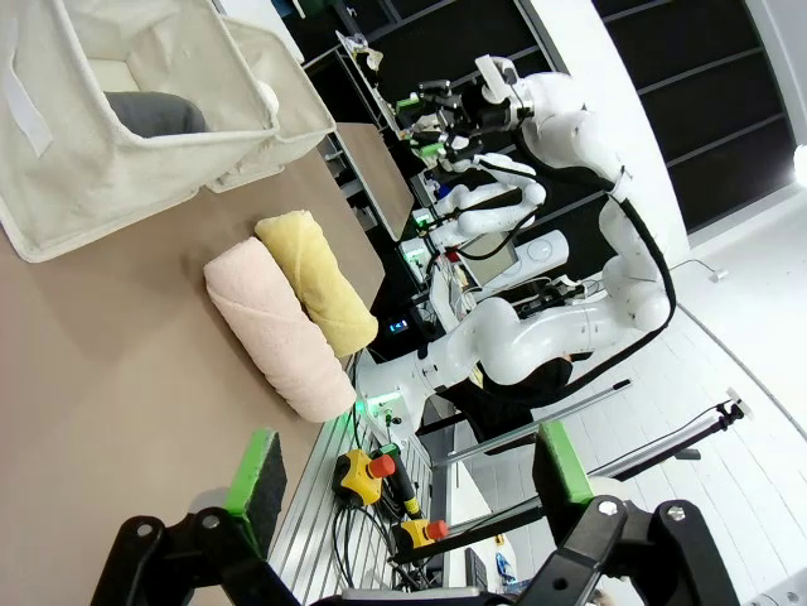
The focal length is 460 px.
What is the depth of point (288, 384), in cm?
46.9
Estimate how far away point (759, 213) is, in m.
3.832
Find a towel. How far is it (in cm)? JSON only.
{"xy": [250, 291], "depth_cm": 43.3}
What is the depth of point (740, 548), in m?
1.698
